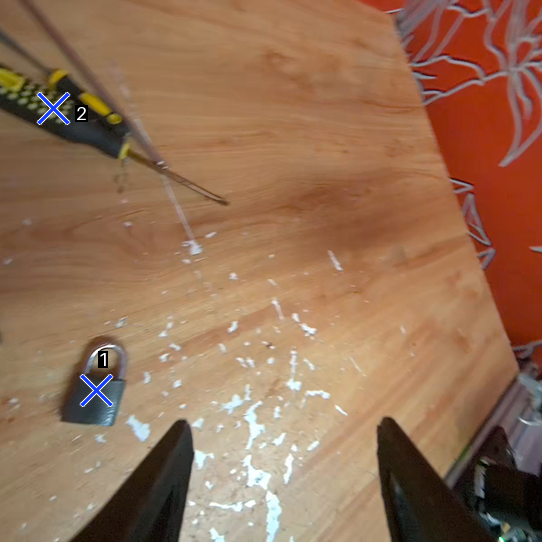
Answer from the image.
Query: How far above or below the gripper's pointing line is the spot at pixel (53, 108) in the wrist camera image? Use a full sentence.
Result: The vertical component of the spot at pixel (53, 108)'s offset from the gripper axis, in the wrist image, is 8.1cm up.
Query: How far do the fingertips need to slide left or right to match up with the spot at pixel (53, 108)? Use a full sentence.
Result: Compared with the fingertips, the spot at pixel (53, 108) sits off to the side by 16.3cm to the left.
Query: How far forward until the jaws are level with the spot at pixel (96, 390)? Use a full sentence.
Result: The axial distance from the jaws to the spot at pixel (96, 390) is 8.8cm.
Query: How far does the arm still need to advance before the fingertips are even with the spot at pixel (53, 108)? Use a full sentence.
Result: Moving straight along its axis, the tool tip reaches the level of the spot at pixel (53, 108) after 18.3cm.
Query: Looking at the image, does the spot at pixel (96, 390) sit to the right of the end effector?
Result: Nope.
